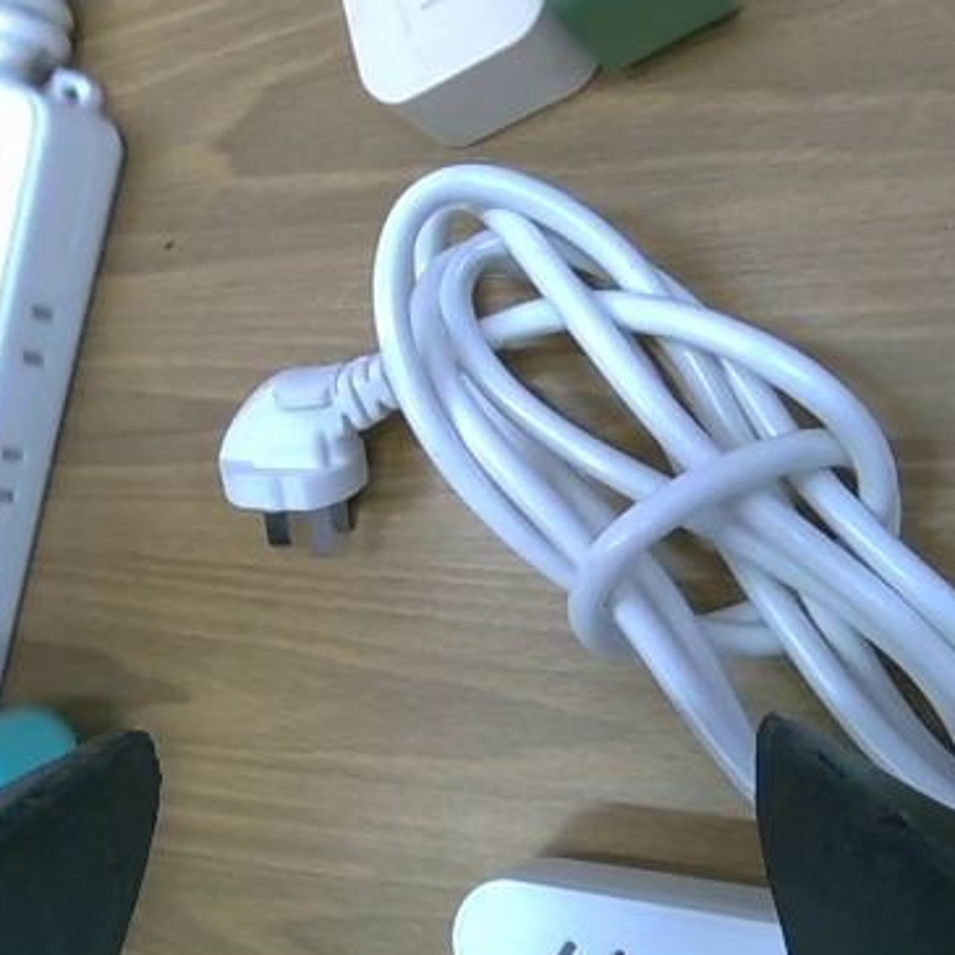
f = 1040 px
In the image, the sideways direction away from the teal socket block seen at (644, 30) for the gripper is left.
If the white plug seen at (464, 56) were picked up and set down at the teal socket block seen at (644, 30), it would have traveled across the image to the right.
